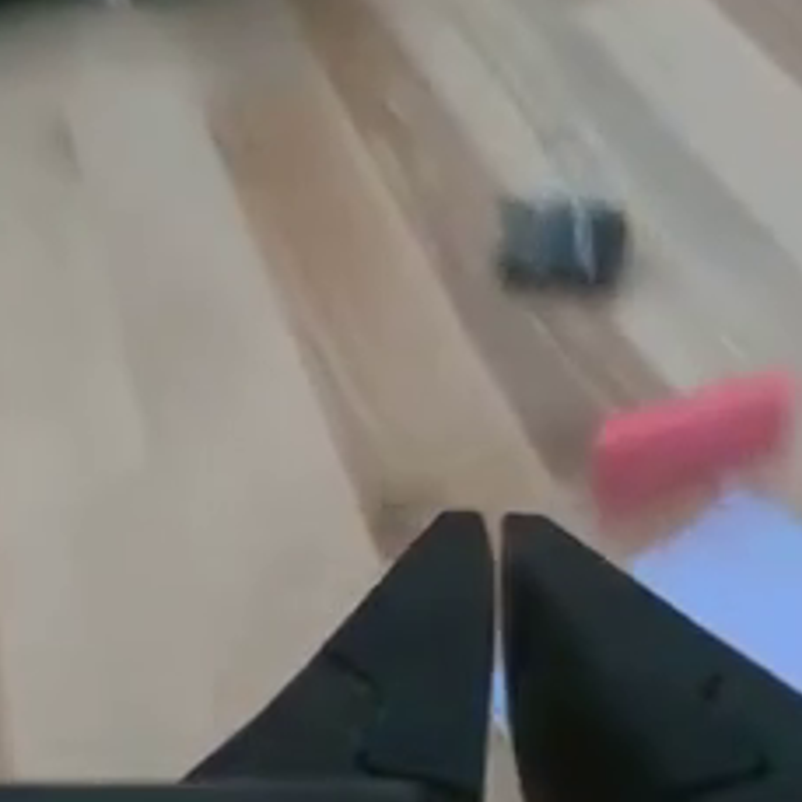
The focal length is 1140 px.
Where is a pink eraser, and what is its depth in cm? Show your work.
Location: (674, 443)
Opposite edges: (589, 471), (790, 409)
Span in the image = sqrt((790 - 589)**2 + (471 - 409)**2) = 210 px
Physical span ~ 4.7 cm
Distance from the camera = focal length * physical span / span in the image = 1140 * 4.7 / 210 = 25.5 cm
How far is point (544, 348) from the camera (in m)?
0.291
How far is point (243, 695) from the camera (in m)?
0.238
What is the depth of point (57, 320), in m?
0.321
